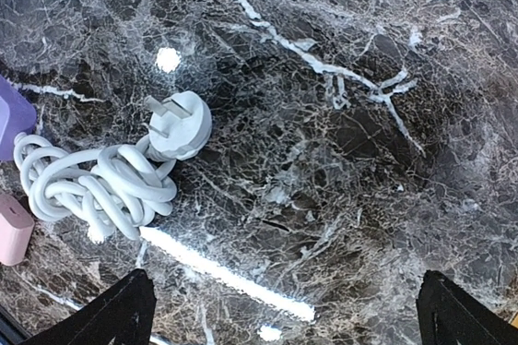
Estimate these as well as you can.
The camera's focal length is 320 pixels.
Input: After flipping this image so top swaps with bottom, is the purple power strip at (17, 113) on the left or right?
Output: left
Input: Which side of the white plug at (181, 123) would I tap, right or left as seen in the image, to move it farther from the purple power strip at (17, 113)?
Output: left
